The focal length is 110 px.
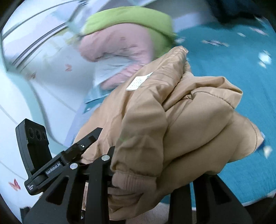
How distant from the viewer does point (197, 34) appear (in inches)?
22.40

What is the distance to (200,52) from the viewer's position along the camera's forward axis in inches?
18.40

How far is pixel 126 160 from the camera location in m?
0.063

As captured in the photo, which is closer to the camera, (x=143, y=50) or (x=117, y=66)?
(x=143, y=50)

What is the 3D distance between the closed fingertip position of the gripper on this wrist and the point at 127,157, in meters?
0.066

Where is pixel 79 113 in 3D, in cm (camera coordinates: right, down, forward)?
(-57.9, -0.3, 94.1)

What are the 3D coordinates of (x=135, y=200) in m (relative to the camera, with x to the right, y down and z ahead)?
(-0.002, 0.071, 0.066)

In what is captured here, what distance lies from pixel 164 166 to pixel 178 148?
18 mm

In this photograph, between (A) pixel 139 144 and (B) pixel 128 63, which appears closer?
(A) pixel 139 144

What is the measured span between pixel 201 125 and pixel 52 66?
1.211 meters

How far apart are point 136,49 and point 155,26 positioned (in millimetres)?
199

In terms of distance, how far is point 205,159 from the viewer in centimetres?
6.2

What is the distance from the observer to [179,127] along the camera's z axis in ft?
0.246

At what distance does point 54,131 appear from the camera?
720 millimetres

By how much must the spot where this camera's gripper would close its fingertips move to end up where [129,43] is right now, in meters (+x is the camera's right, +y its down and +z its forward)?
(-0.044, -0.401, 0.326)

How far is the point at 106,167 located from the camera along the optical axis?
2.77 inches

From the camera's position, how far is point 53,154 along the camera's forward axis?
66.8cm

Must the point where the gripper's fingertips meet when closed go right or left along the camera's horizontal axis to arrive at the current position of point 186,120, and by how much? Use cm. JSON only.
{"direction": "right", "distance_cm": 3.6}

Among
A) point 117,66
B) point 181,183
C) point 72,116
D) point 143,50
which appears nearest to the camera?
point 181,183

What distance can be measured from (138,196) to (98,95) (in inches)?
34.76

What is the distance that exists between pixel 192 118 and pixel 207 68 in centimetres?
48.6

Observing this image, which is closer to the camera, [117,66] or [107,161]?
[107,161]

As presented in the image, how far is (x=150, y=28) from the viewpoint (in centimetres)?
45.1

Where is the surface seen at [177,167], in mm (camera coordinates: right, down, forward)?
(30, 40, 69)

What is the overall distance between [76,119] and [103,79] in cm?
51.2

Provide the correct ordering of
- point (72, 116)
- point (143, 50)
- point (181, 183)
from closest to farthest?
1. point (181, 183)
2. point (143, 50)
3. point (72, 116)

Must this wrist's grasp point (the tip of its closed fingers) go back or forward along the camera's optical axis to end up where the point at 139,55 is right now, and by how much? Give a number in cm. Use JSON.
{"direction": "forward", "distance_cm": 35.8}
